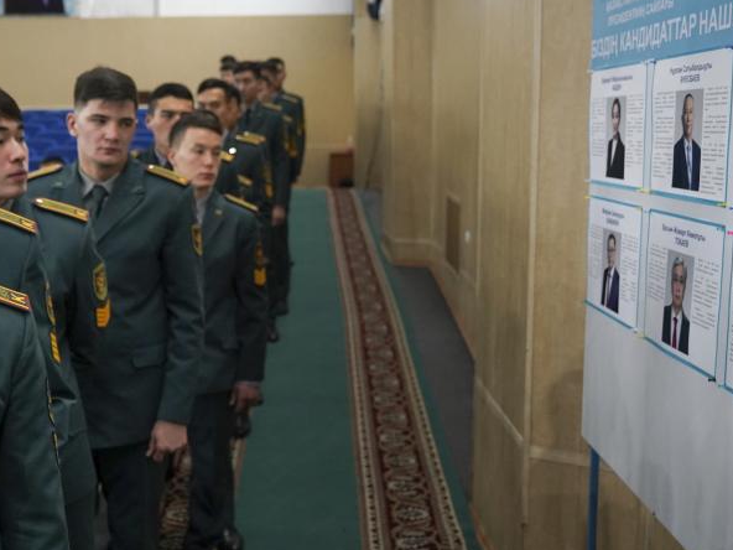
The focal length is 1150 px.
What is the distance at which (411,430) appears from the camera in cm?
546

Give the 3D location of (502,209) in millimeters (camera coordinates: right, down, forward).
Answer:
(456, -219, 3937)

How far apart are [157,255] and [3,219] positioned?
923mm

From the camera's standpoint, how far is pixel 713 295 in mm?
2104

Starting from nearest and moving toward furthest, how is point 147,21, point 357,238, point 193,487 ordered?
point 193,487 < point 357,238 < point 147,21

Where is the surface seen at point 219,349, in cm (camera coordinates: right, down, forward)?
(-49, 25, 383)

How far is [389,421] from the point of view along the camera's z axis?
5593 millimetres

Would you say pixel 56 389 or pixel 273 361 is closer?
pixel 56 389

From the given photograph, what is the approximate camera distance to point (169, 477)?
4.49 meters

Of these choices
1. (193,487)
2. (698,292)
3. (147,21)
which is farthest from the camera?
(147,21)

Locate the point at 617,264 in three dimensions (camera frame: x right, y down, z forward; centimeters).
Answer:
(56, -2, 264)

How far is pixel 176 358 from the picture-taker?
3.07m

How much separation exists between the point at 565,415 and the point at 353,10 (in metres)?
15.2

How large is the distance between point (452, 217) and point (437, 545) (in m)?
4.46

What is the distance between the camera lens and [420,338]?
23.9 feet

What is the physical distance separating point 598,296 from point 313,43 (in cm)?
1650

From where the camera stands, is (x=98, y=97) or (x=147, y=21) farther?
(x=147, y=21)

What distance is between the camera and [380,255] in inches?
411

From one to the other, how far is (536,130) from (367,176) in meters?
12.2

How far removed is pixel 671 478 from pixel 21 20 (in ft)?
59.0

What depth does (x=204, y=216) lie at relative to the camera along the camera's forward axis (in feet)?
13.0

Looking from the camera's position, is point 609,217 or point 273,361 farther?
point 273,361

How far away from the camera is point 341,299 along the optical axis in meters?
8.57
